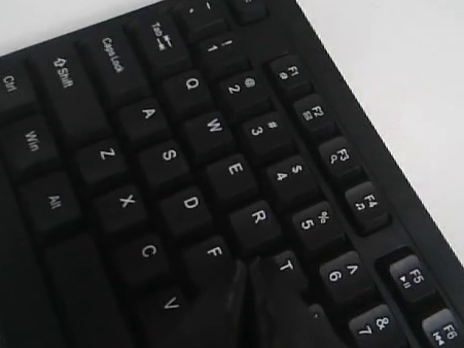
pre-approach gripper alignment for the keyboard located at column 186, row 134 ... left 1.9 centimeters and up 2.7 centimeters
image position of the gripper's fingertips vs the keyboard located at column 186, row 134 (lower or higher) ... lower
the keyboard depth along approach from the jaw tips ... 7.1 centimeters
